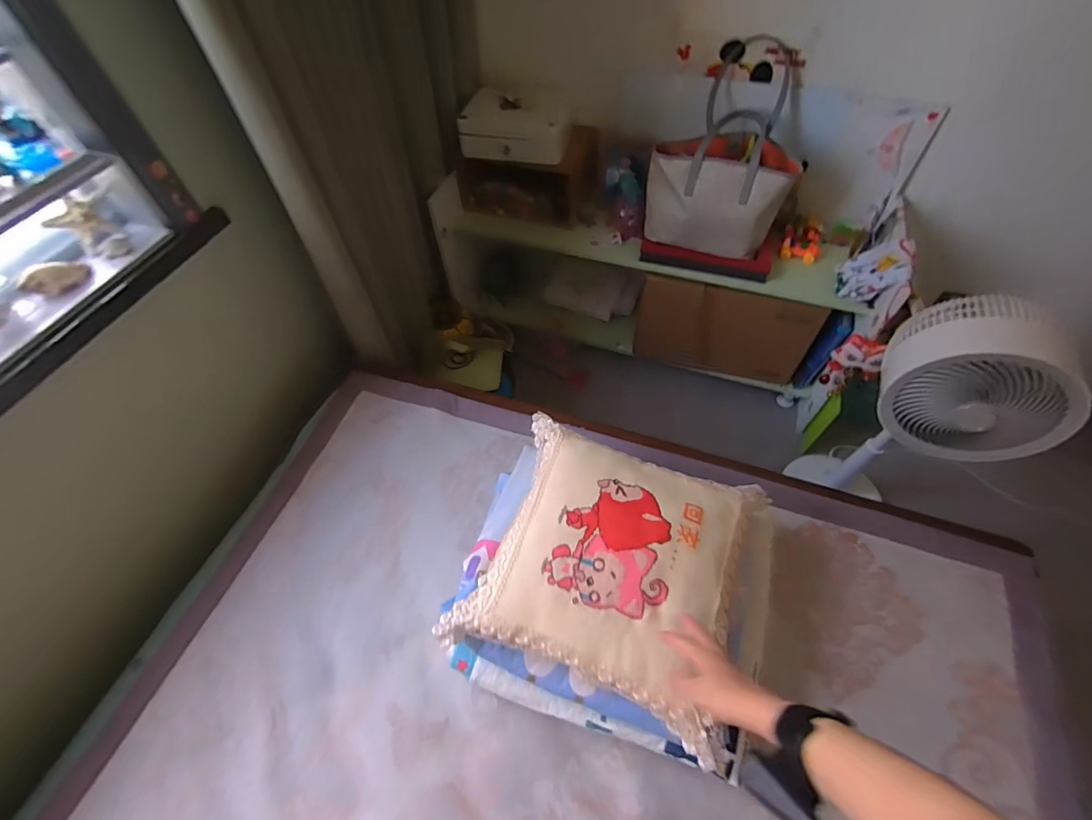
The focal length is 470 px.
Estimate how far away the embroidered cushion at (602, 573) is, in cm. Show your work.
Endpoints: (468, 555), (761, 661)
Actual span ≈ 47.7 cm
Apparent span = sqrt((761 - 468)^2 + (661 - 555)^2) = 312 px
Depth = focal length * actual span / apparent span = 470 * 47.7 / 312 = 71.9 cm
